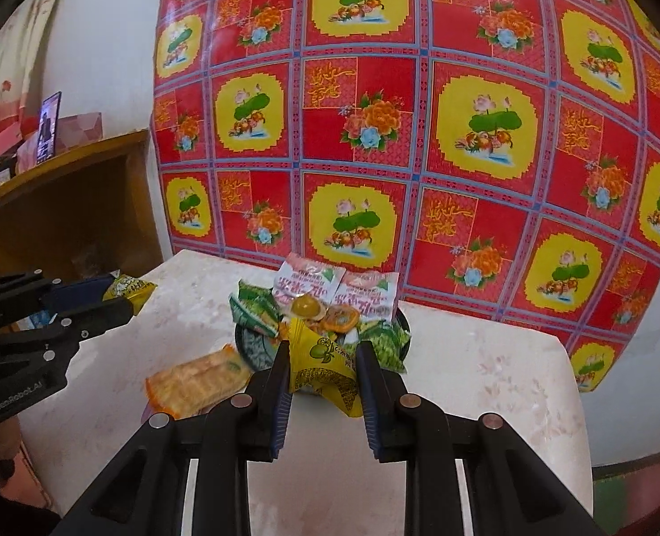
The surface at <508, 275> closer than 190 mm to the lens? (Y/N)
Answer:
N
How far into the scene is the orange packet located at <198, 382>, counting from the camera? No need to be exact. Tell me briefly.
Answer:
About 177 mm from the camera.
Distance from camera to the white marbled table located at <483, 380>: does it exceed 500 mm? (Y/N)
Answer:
N
